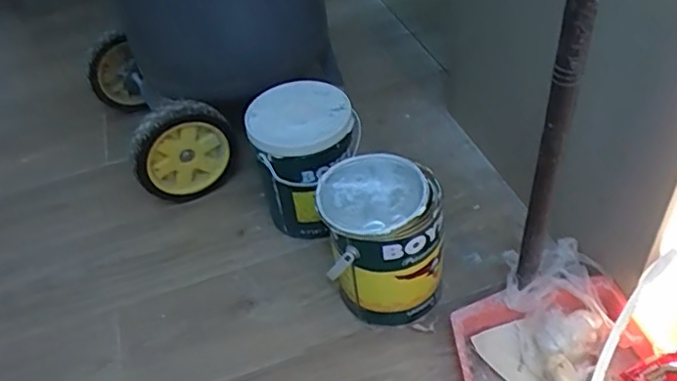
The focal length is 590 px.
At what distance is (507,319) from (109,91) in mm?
1028

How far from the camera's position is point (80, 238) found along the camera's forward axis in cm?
113.1

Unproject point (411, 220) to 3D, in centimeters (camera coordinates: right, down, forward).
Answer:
(9.6, 3.9, 77.8)

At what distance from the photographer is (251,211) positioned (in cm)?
117.6

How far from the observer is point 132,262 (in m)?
1.072

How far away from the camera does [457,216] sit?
105.7 centimetres

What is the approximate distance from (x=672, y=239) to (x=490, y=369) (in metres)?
0.298

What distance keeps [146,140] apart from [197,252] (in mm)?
222

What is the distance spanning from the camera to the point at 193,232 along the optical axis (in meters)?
1.114

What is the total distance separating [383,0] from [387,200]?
2.896ft

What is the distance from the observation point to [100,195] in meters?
1.195

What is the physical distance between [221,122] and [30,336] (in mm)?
481

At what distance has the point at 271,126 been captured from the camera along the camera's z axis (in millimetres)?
930

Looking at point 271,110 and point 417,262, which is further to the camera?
point 271,110

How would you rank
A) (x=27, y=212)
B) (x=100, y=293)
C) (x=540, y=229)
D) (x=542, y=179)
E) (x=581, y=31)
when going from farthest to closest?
(x=27, y=212) → (x=100, y=293) → (x=540, y=229) → (x=542, y=179) → (x=581, y=31)

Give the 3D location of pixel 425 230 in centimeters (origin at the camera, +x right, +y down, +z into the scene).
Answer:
(11.5, 5.3, 78.5)

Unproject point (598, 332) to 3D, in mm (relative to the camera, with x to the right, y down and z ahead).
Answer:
(353, 193, 805)

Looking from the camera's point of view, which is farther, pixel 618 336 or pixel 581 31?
pixel 618 336

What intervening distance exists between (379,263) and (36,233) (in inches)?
29.67

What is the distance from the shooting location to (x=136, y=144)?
3.526ft

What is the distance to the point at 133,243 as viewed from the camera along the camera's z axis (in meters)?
1.090

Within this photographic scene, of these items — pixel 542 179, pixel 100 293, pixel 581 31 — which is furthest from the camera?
pixel 100 293

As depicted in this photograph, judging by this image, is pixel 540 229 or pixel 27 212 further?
pixel 27 212
